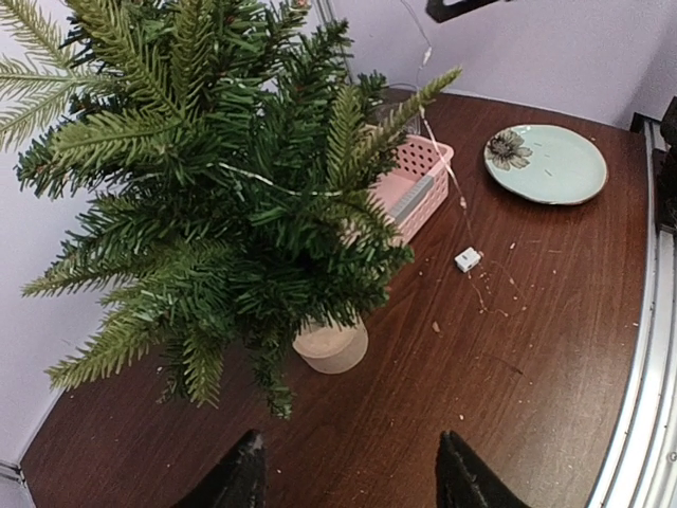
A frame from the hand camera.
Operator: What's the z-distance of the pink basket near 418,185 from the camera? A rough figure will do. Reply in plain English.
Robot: In camera coordinates, the pink basket near 418,185 has a depth of 406 mm.
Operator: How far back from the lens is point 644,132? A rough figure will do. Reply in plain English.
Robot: The camera sees point 644,132 at a depth of 476 mm.
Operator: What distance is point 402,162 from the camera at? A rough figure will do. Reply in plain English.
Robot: From where the picture was taken, point 402,162 is about 523 mm away.
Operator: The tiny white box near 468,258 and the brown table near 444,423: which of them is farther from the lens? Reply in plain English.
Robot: Given the tiny white box near 468,258 and the brown table near 444,423, the farther one from the lens is the tiny white box.
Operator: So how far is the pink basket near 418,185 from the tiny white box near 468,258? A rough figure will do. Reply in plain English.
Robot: Going straight from the pink basket near 418,185 to the tiny white box near 468,258 covers 106 mm.
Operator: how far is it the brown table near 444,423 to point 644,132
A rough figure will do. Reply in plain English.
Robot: The brown table near 444,423 and point 644,132 are 635 mm apart.
